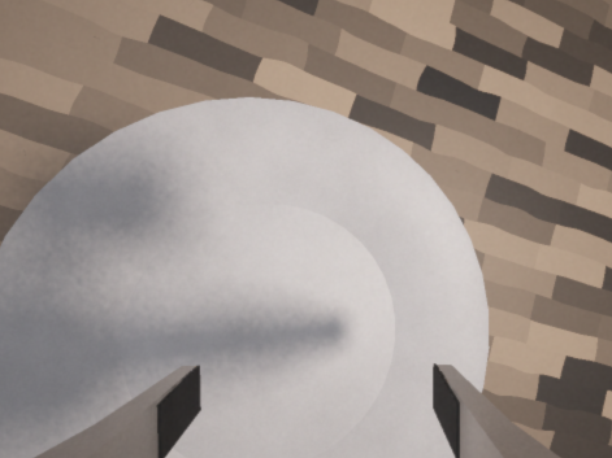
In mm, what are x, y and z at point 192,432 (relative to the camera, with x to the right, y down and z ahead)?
(-50, 92, 161)

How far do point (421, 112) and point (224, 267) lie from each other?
0.132m

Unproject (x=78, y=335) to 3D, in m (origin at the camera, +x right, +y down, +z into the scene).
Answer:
(-0.093, 0.044, 0.154)

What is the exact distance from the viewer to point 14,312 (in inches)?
5.84

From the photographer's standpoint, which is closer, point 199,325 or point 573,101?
point 199,325

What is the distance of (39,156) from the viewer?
164 millimetres

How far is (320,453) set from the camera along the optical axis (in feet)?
0.541

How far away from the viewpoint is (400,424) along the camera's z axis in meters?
0.163

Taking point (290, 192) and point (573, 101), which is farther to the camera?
point (573, 101)

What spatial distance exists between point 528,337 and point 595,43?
190 mm

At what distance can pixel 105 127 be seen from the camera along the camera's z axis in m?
0.166

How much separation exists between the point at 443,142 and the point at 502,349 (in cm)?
12.3

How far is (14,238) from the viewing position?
14.8cm

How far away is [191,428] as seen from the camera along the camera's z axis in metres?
0.161

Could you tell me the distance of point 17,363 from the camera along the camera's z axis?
0.148 meters
